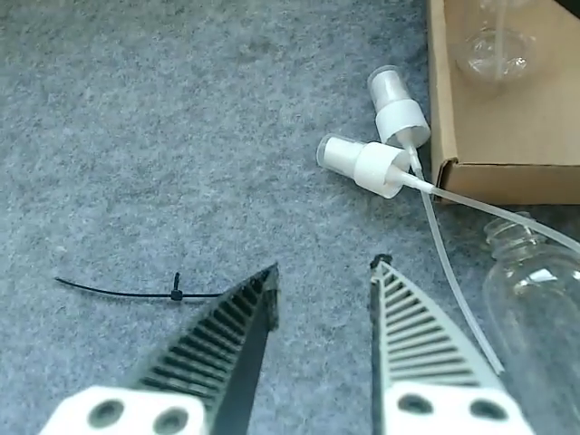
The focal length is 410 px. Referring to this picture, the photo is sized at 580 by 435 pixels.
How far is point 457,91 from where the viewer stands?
210mm

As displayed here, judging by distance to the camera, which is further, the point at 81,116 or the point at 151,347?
the point at 81,116

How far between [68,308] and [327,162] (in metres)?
0.158

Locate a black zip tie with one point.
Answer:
[177,295]

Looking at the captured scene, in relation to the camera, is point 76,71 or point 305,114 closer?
point 305,114

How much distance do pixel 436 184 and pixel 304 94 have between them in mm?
97

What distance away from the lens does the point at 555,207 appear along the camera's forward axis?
0.182 m

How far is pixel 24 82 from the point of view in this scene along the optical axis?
0.293m

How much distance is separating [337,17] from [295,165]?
10.0 centimetres

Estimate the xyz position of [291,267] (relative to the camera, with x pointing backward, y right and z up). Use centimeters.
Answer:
(-19.9, 0.1, -2.5)

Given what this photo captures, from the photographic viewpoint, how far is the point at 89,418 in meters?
0.073

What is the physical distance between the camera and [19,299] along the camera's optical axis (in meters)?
0.229

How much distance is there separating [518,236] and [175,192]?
0.173m

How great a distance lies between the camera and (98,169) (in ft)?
0.816

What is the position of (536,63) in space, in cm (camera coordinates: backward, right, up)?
(-20.6, 12.5, 7.7)

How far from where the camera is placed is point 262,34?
0.257 m

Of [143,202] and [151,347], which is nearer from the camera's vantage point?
[151,347]

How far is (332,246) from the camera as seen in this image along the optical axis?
198 millimetres
